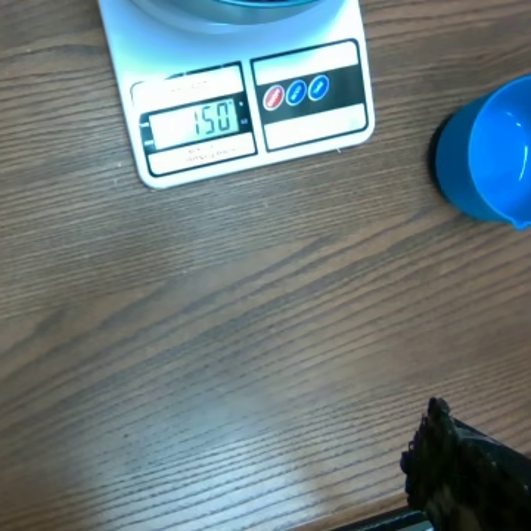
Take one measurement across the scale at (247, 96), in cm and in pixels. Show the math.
Real size ≈ 15.1 cm
Edge pixels: (121, 96), (363, 42)
Size in pixels = √((363 − 121)² + (96 − 42)²) = 248 px
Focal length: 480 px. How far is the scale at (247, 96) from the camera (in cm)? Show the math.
Depth = focal length × real size ÷ size in pixels = 480 × 15.1 ÷ 248 = 29.2 cm
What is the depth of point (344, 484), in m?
0.340
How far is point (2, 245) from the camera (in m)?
0.303
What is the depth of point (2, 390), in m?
0.311
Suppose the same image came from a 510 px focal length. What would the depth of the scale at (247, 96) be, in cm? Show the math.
Depth = focal length × real size ÷ size in pixels = 510 × 15.1 ÷ 248 = 31.1 cm
